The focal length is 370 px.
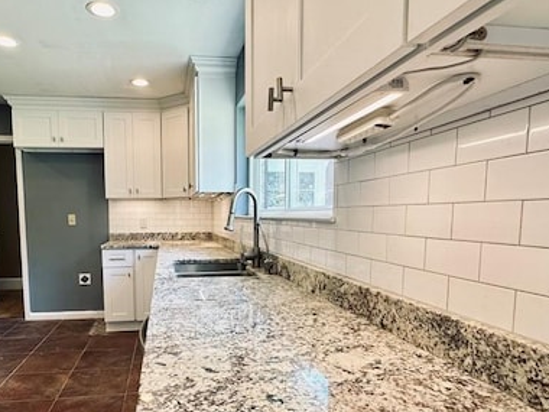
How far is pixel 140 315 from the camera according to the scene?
3.52 m

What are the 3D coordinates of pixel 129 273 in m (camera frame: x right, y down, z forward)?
(-1.49, 0.69, 3.55)

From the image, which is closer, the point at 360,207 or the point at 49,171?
the point at 360,207

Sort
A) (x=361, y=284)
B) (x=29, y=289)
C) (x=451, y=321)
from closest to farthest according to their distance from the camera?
(x=451, y=321) → (x=361, y=284) → (x=29, y=289)

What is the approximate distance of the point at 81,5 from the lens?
2.12 meters

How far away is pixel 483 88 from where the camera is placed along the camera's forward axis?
0.79 m

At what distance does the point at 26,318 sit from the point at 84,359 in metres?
1.51

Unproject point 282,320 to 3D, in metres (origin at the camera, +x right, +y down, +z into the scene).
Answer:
(0.02, 0.35, 1.12)

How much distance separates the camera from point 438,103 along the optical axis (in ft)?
2.78

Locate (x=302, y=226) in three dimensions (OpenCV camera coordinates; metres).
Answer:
(0.11, 0.11, 1.81)

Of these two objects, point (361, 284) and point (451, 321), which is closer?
point (451, 321)

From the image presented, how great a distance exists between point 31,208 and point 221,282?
3.21m

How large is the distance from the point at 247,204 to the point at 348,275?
5.79 ft

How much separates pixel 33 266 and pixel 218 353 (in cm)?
393

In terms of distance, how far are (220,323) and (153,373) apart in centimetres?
38

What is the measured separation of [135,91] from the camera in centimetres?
368

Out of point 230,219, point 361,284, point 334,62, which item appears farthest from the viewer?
point 230,219

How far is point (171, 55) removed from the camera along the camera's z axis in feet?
9.54

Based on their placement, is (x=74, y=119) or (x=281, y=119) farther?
(x=74, y=119)

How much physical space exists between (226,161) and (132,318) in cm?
185

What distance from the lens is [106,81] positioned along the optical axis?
3327mm

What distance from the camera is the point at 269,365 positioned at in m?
0.77

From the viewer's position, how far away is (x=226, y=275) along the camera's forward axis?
80.5 inches
